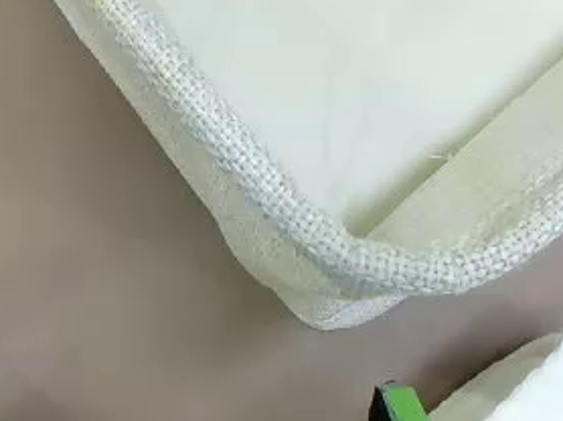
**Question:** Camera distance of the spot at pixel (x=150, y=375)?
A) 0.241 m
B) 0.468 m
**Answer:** A)

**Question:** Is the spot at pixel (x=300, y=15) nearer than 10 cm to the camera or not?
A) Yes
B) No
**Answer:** B)

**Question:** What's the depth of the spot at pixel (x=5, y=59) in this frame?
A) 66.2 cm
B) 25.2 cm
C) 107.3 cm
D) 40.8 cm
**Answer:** B)

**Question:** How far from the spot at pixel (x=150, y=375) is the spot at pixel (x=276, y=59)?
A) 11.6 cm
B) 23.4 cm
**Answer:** A)

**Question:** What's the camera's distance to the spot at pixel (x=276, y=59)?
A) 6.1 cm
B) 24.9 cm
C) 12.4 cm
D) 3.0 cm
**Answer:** B)

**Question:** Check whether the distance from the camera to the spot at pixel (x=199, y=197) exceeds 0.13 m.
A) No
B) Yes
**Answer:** B)

